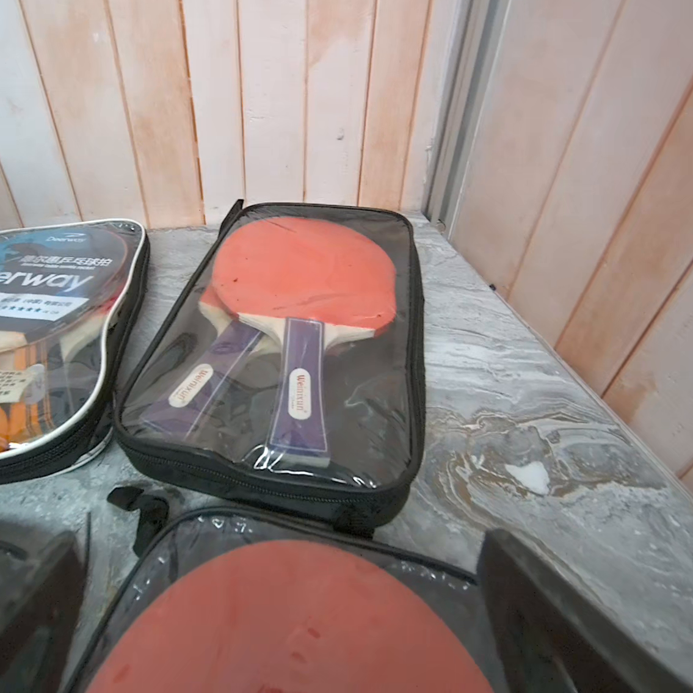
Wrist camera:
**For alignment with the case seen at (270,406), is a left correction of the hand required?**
yep

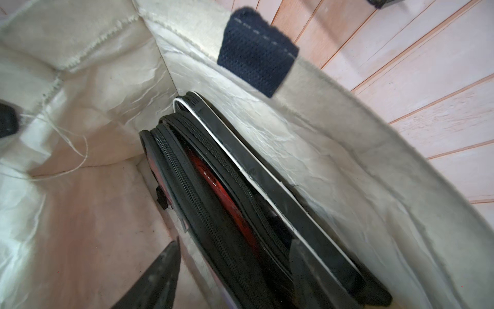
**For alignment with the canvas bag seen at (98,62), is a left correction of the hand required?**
yep

